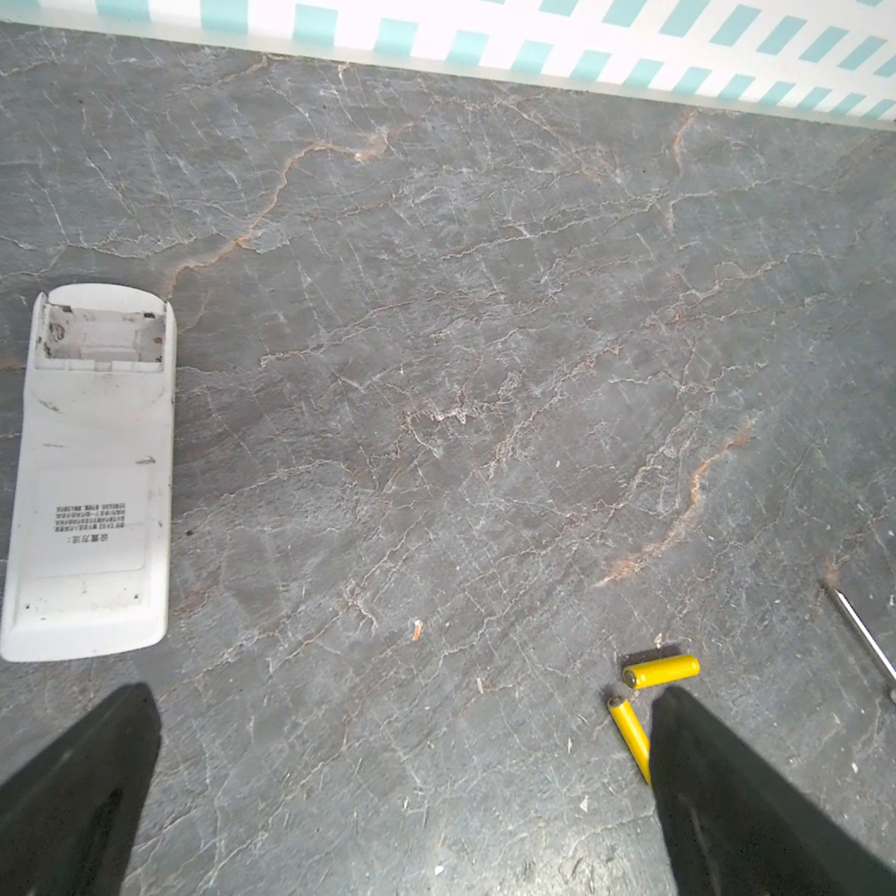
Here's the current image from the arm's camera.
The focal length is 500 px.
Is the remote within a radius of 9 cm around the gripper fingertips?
No.

